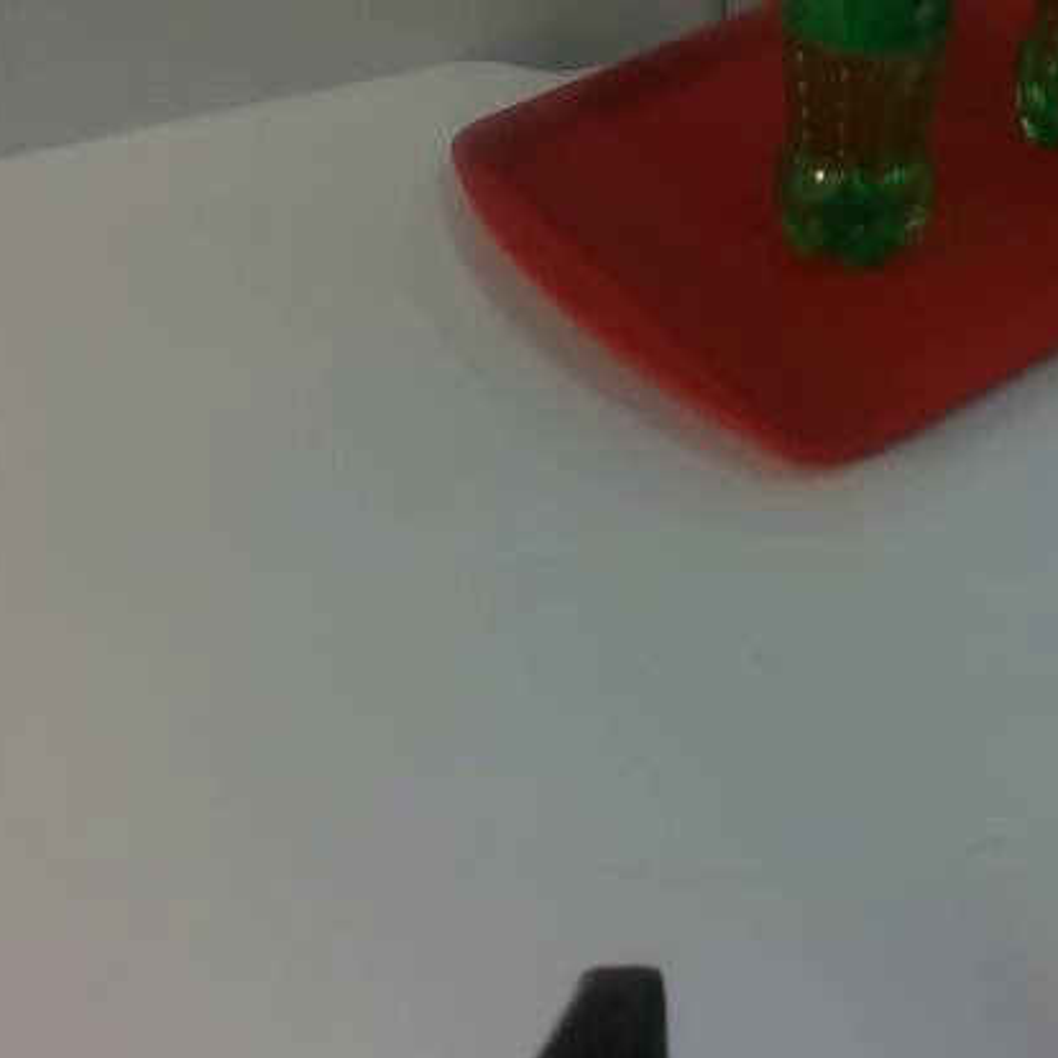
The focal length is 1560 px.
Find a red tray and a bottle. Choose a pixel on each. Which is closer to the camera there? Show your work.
Red tray: pixel (624, 185), depth: about 67.0 cm
Bottle: pixel (862, 57), depth: about 56.1 cm
Depths: 56.1 < 67.0
Closer: bottle
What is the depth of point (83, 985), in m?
0.436
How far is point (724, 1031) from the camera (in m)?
0.426
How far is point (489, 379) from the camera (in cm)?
59.8
